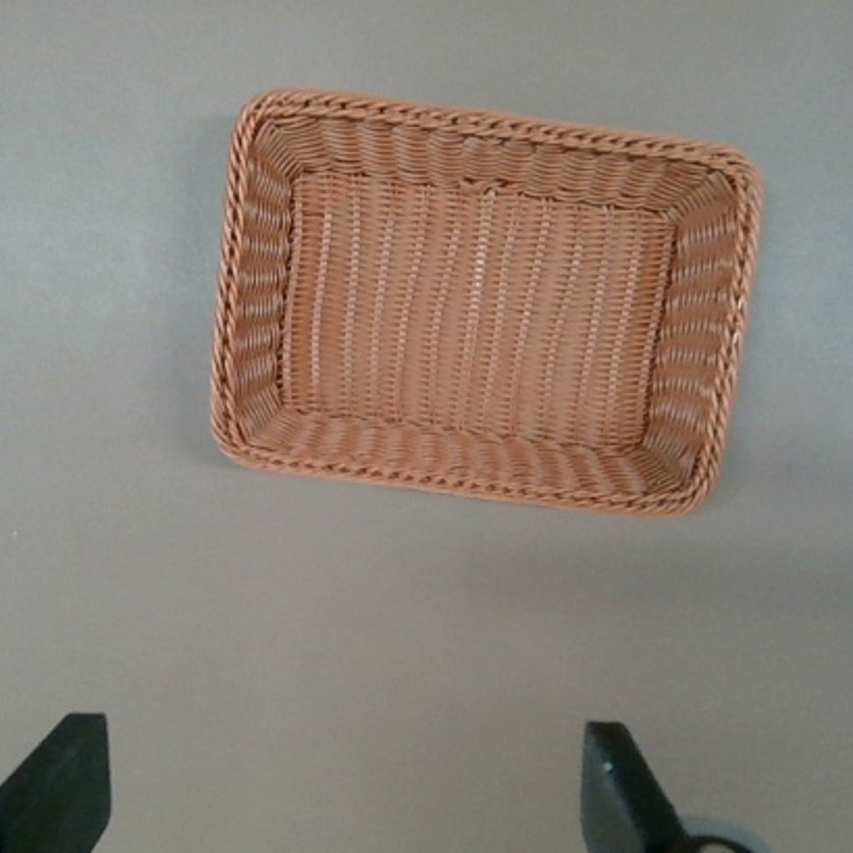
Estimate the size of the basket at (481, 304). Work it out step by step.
Actual size ≈ 34.4 cm
Opposite edges: (222, 270), (739, 337)
Size in pixels = √((739 - 222)² + (337 - 270)²) = 521 px
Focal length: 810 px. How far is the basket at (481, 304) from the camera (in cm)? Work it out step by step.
Distance from the camera = focal length × actual size / size in pixels = 810 × 34.4 / 521 = 53.5 cm
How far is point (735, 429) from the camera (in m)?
0.60
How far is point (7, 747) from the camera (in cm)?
63.8
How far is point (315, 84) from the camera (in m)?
0.56
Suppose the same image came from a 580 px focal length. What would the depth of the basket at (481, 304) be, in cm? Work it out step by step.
Distance from the camera = focal length × actual size / size in pixels = 580 × 34.4 / 521 = 38.3 cm
